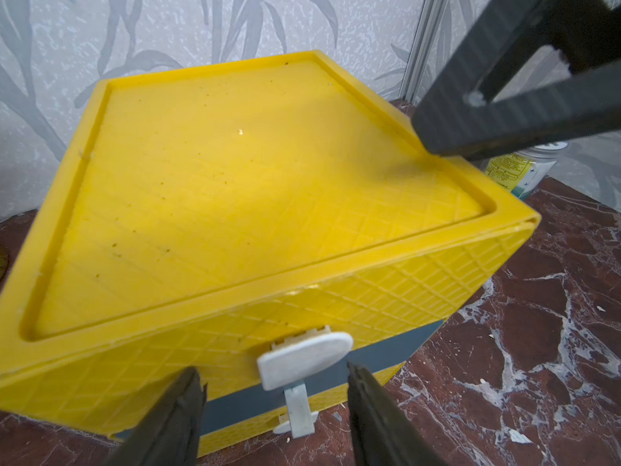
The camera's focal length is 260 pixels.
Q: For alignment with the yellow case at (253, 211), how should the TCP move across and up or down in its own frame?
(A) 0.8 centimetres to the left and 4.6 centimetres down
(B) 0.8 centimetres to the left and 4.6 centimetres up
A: B
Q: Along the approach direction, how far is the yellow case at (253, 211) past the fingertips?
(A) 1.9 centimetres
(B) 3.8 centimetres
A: B
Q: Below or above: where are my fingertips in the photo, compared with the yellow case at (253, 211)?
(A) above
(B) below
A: B
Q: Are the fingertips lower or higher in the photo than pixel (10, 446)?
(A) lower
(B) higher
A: B
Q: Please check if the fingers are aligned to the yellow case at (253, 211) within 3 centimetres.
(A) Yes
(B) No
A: B
